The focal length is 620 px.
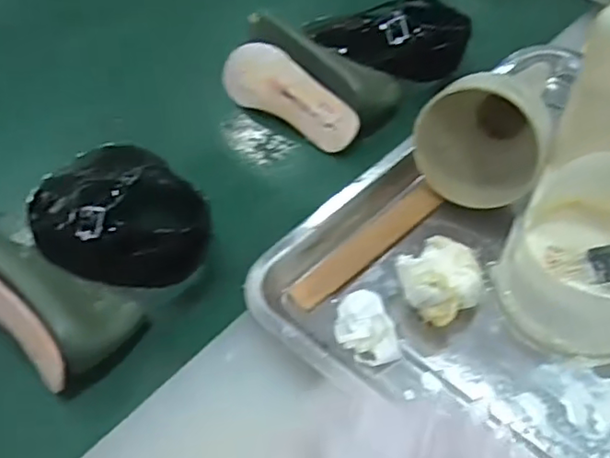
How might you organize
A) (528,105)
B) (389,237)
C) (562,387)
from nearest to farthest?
1. (562,387)
2. (528,105)
3. (389,237)

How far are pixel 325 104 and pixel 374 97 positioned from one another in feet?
0.17

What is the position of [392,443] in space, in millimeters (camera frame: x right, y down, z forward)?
(31, 77, 221)

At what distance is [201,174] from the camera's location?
0.62m

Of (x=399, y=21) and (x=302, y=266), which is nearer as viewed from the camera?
(x=302, y=266)

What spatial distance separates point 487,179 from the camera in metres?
0.47

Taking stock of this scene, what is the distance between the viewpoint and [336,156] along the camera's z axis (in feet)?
1.96

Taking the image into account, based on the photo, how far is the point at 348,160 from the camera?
590 mm

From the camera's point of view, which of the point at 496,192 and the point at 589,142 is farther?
the point at 496,192

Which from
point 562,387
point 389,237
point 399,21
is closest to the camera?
point 562,387

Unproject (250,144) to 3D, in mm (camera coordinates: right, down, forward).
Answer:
(-55, -85, 628)

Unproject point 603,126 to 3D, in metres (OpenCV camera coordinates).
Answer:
(0.185, -0.064, 0.386)

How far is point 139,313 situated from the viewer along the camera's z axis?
18.53 inches

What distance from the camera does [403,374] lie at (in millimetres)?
383

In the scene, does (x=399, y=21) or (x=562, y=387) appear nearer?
(x=562, y=387)

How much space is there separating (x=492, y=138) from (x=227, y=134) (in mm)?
276

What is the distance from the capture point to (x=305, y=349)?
380mm

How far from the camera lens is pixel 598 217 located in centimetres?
39.2

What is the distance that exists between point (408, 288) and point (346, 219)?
0.08 meters

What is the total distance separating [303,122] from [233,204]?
109 millimetres

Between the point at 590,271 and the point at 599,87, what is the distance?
0.369 feet

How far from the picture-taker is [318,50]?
0.62 meters

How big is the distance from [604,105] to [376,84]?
0.27 m
